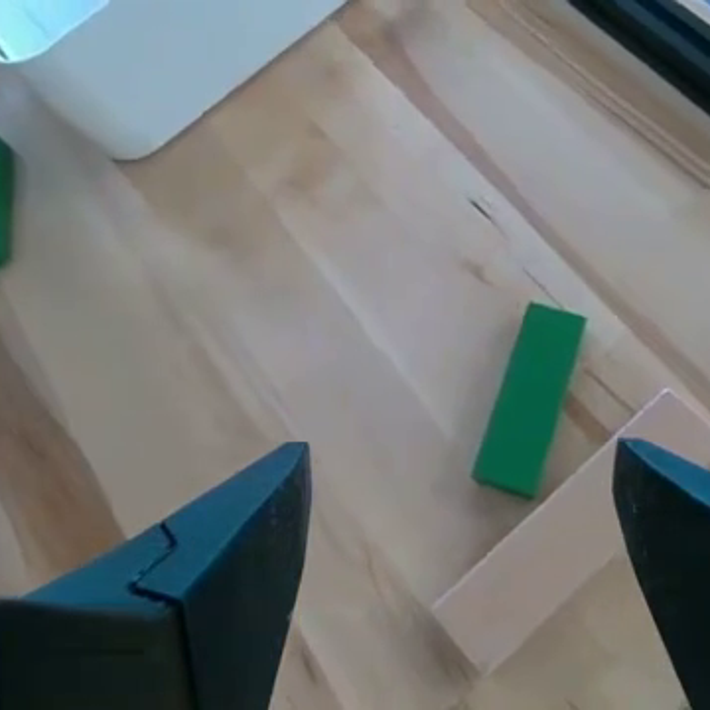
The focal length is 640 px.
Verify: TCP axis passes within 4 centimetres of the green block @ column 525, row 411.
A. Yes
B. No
B
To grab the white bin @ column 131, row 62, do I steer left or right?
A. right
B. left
B
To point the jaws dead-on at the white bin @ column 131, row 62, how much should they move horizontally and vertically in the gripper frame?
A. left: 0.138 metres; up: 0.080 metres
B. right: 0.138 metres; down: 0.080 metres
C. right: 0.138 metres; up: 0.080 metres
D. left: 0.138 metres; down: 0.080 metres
A
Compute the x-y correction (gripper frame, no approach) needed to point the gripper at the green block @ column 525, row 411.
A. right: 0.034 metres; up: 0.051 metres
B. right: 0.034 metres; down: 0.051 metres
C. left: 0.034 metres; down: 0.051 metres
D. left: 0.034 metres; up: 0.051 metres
B
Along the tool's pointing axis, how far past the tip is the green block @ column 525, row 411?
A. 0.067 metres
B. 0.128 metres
B
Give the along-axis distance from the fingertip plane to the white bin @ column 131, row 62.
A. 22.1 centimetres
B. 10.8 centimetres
A
